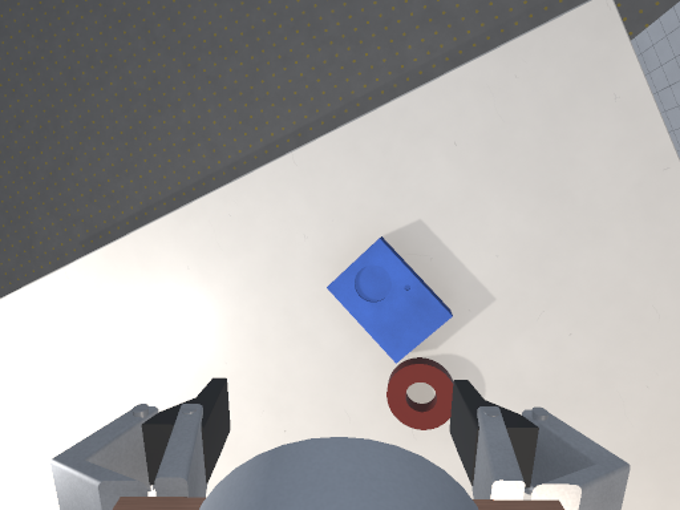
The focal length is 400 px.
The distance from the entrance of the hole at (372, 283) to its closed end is 0.3 cm.
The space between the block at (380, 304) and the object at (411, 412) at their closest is 1.0 cm.
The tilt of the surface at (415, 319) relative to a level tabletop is 0 deg.
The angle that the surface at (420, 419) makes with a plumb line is 89 deg.
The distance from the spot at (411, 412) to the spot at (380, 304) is 12.0 cm.
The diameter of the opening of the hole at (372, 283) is 3.8 cm.
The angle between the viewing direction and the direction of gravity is 12 deg.
